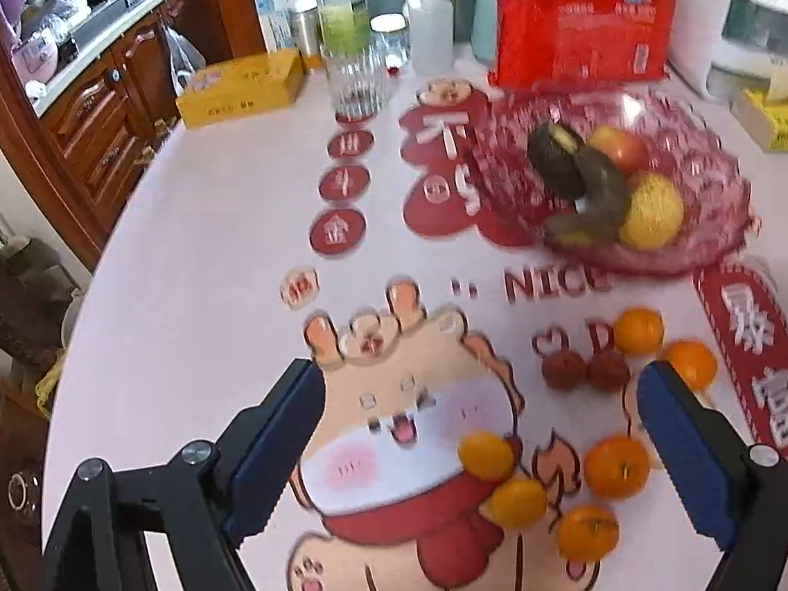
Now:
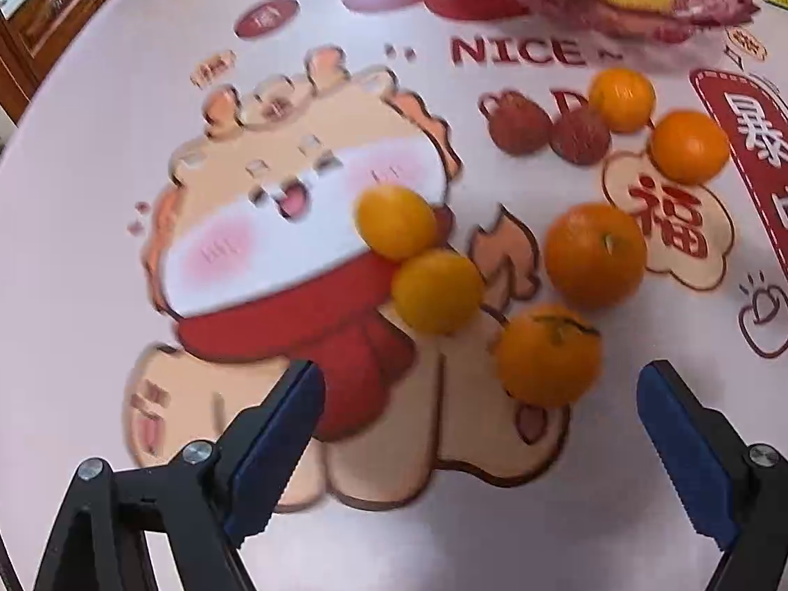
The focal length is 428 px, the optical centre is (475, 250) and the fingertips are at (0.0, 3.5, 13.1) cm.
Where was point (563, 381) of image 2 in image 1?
[596, 552]
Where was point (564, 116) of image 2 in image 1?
[595, 357]
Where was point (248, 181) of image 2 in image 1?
[363, 411]
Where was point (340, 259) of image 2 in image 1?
[445, 476]
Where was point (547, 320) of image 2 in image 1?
[587, 522]
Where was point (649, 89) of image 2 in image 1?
[659, 324]
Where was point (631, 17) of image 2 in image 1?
[650, 256]
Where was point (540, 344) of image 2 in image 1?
[582, 534]
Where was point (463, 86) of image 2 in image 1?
[518, 324]
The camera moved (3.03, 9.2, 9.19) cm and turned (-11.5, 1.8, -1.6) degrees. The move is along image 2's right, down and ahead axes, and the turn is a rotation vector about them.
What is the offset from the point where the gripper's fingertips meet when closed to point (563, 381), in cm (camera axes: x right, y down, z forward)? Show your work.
In image 1: (596, 552)
Lens distortion: too large to triangulate
Depth ≈ 14.2 cm
Right of the camera ≈ 3.1 cm
Down from the camera ≈ 4.6 cm
From the fingertips = (right, down, depth) − fingertips = (3.1, 4.6, 14.2) − (0.0, 3.5, 13.1) = (3.1, 1.1, 1.1) cm
Is that point where the fingertips would close? maybe
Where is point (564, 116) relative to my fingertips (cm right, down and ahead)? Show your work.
In image 1: (595, 357)
Lens distortion: too large to triangulate
Depth ≈ 20.9 cm
Right of the camera ≈ 4.6 cm
Down from the camera ≈ -6.9 cm
From the fingertips = (right, down, depth) − fingertips = (4.6, -6.9, 20.9) − (0.0, 3.5, 13.1) = (4.6, -10.4, 7.8) cm
Is that point where the fingertips would close? no
